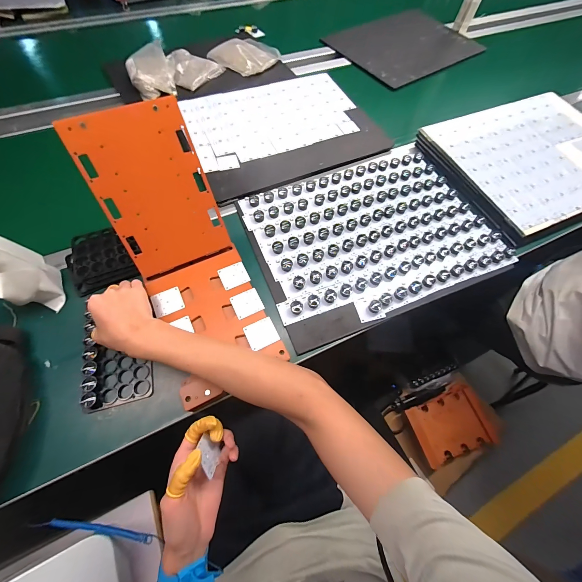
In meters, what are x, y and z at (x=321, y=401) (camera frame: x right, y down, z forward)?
(0.035, 0.128, 0.310)

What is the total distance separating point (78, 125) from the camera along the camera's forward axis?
0.355 m

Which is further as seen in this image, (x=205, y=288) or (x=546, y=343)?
(x=546, y=343)

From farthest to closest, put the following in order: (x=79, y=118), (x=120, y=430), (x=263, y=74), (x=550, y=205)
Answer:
(x=263, y=74) → (x=550, y=205) → (x=120, y=430) → (x=79, y=118)

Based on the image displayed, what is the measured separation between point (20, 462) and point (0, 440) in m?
0.040

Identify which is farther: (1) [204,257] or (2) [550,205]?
(2) [550,205]

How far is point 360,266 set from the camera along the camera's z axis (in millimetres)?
537

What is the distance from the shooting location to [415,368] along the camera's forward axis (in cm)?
98.2

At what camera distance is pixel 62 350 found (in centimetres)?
45.3

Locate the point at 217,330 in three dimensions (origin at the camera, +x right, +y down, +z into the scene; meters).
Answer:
(-0.122, 0.065, 0.439)

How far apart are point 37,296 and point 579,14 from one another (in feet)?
7.177

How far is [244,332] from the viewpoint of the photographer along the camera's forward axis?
43.8 cm

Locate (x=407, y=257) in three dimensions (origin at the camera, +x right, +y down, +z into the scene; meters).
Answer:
(0.239, -0.069, 0.548)

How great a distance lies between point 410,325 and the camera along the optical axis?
99.4 centimetres

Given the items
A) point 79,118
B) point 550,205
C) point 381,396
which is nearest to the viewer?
point 79,118

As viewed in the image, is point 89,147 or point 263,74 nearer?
point 89,147

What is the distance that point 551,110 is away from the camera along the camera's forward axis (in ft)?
2.418

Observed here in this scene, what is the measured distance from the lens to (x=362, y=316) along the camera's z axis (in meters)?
0.491

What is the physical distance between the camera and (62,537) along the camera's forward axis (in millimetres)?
498

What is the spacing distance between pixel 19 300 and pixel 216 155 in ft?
1.556

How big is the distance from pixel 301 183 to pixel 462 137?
1.423ft

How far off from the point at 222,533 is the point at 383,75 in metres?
1.244

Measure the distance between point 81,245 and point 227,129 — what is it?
1.447ft
